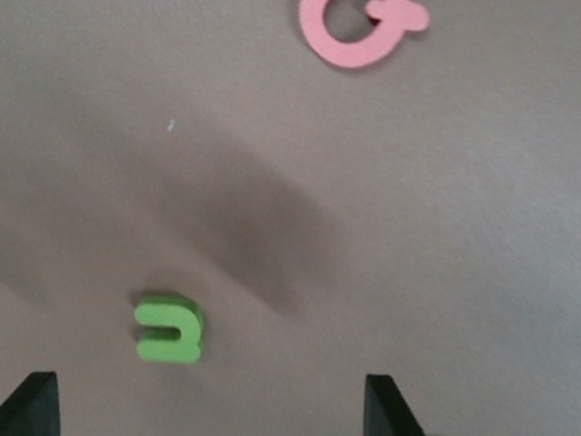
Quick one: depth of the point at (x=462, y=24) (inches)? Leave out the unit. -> 6.6
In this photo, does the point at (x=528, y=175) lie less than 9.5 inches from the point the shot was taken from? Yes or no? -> yes
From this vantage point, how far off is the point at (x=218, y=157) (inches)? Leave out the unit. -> 7.1
